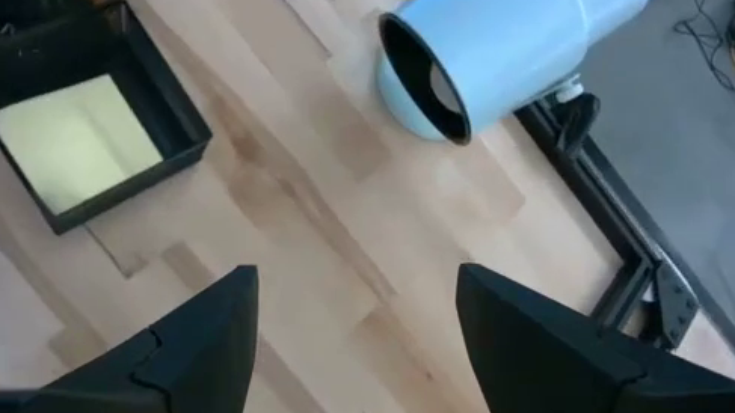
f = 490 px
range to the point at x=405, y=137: 41.8 cm
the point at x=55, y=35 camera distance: 28.0 cm
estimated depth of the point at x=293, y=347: 33.5 cm
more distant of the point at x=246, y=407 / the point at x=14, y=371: the point at x=246, y=407
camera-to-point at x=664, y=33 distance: 227.1 cm
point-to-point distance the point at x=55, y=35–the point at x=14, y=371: 20.0 cm
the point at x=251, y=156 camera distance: 35.3 cm
